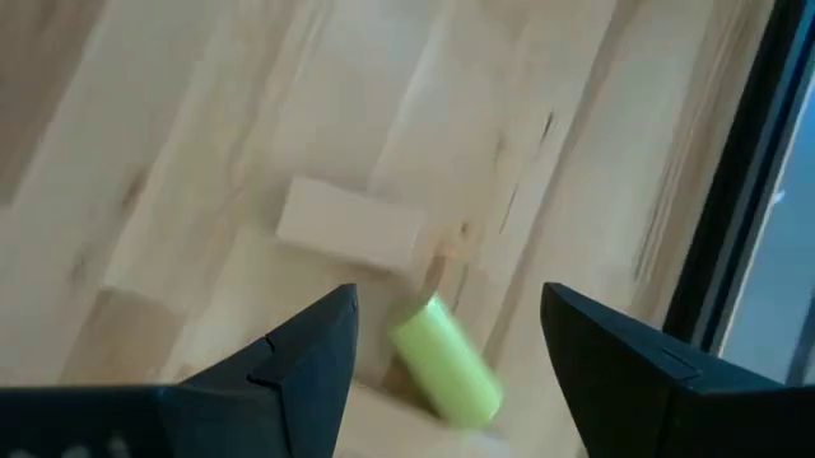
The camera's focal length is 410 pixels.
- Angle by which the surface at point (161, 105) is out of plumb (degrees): 90
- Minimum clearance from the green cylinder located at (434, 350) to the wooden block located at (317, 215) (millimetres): 17
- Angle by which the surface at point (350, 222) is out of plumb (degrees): 88
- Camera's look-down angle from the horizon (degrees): 80
